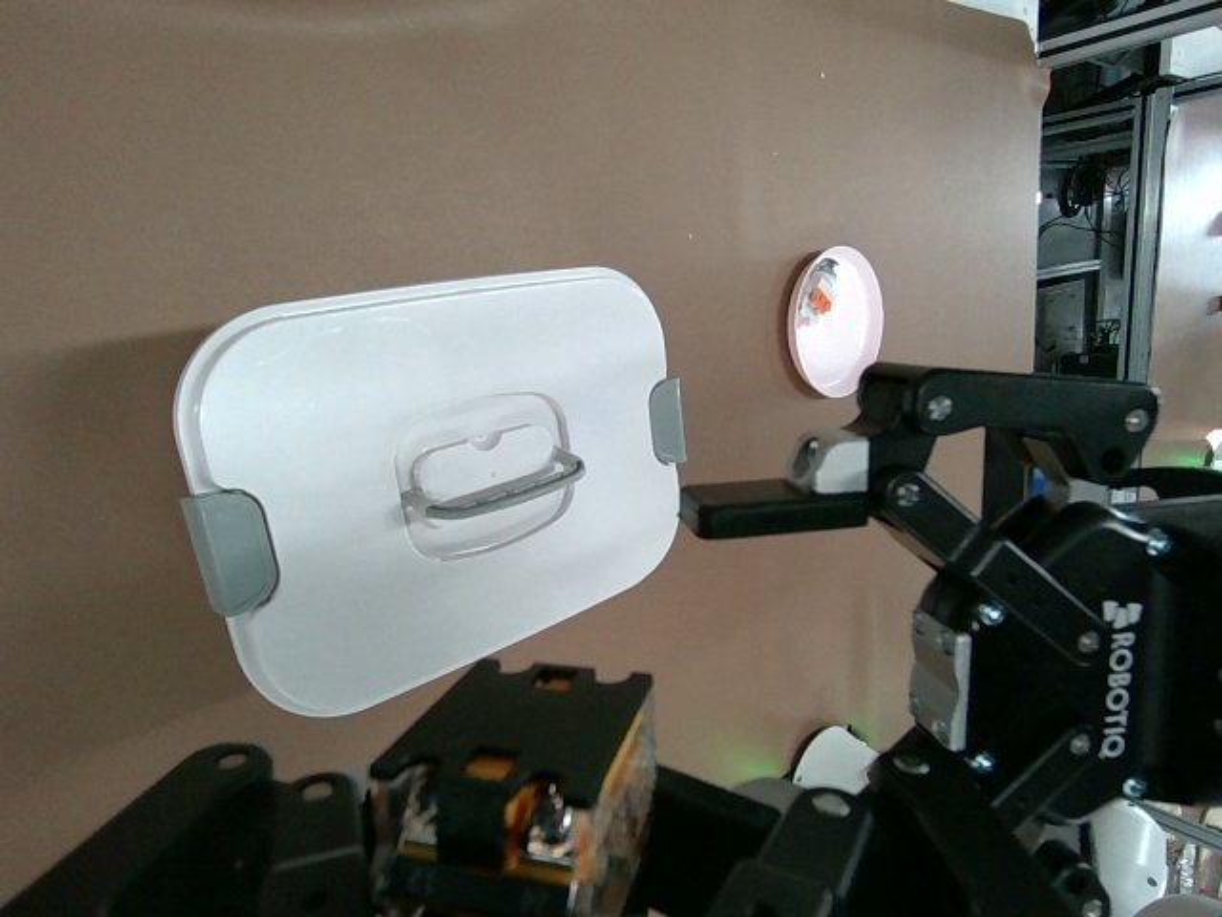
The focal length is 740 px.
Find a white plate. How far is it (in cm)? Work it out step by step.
Location: (837, 297)
Edge pixels: (836, 247), (836, 396)
Size in the image = 396 - 247 = 149 px
True size ≈ 18.2 cm
Distance = focal length * true size / size in the image = 740 * 18.2 / 149 = 90.4 cm
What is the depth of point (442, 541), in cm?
45.6
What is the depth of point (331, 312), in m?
0.395
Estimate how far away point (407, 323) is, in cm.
42.3
